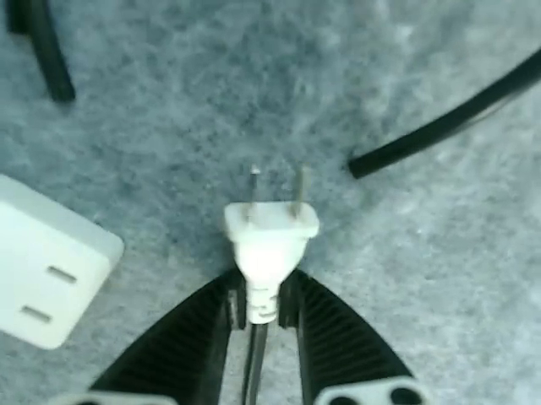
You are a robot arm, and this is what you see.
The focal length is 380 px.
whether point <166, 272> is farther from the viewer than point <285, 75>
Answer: Yes.
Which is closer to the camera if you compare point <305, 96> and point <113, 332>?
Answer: Point <305, 96>.
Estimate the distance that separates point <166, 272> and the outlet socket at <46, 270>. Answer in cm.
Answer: 3.5 cm.
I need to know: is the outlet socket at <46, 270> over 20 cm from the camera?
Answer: No.
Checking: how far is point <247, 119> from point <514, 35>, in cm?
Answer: 6.4 cm.
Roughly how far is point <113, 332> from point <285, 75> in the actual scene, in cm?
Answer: 9.7 cm.
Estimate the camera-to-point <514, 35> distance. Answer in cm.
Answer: 8.6 cm.
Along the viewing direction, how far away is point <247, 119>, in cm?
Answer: 9.7 cm.
